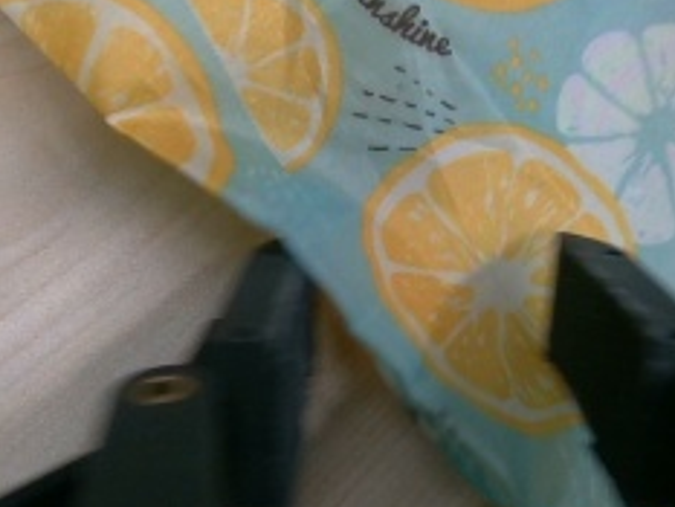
**Question:** Out of the spot at pixel [201, 398] and the spot at pixel [224, 273], which one is the farther away? Answer in a sentence.
**Answer:** The spot at pixel [224, 273] lies farther out.

**Question:** Out of the spot at pixel [279, 241] and the spot at pixel [247, 328], which one is the farther away? Answer in a sentence.
**Answer:** The spot at pixel [279, 241] lies farther out.

**Question:** Out of the spot at pixel [76, 363] and the spot at pixel [250, 380], which one is the farther away? Answer in a sentence.
**Answer:** The spot at pixel [76, 363] lies farther out.

**Question:** the depth at the spot at pixel [569, 157]? Tell me briefly.
**Answer:** Somewhere near 12.0 cm.

